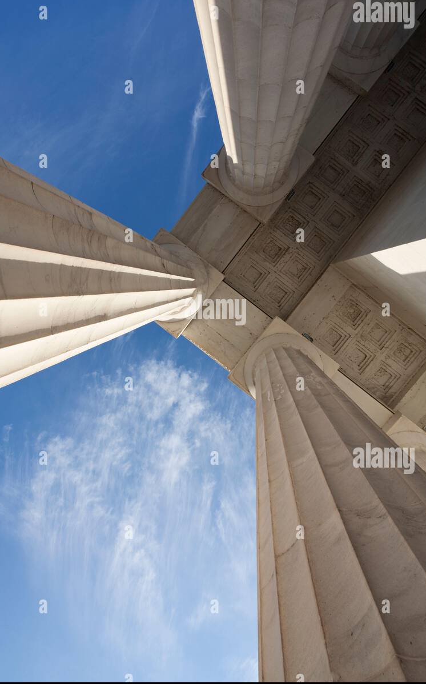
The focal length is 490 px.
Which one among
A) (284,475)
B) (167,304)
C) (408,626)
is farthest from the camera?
(167,304)

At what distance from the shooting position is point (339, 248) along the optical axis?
61.4 feet

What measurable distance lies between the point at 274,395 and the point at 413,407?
23.8ft

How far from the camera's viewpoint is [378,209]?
17.8 metres

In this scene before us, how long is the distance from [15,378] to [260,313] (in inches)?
532

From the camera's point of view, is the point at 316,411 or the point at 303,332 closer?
the point at 316,411

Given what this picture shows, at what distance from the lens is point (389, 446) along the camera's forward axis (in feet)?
28.3

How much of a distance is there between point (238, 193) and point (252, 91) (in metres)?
7.34

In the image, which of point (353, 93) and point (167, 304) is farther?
point (353, 93)

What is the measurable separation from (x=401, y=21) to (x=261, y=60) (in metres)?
11.3

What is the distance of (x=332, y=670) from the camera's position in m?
3.86

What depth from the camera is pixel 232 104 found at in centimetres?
1234

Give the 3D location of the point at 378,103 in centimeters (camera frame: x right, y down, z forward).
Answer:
(631, -913, 1875)

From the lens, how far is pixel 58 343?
22.3 ft

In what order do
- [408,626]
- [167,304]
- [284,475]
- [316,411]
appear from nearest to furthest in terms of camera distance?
[408,626] < [284,475] < [316,411] < [167,304]

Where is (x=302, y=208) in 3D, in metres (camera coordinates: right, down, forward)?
(3.46, -5.15, 18.91)

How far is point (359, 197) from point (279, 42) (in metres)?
10.4

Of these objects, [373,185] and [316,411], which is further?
[373,185]

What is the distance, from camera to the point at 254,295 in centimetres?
1894

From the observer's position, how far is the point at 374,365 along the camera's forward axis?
18623 mm

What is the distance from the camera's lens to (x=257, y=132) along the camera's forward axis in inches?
525

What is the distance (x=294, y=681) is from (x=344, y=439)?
15.7 feet

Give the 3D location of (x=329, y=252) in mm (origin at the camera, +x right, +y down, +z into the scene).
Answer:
(4450, -3431, 18772)
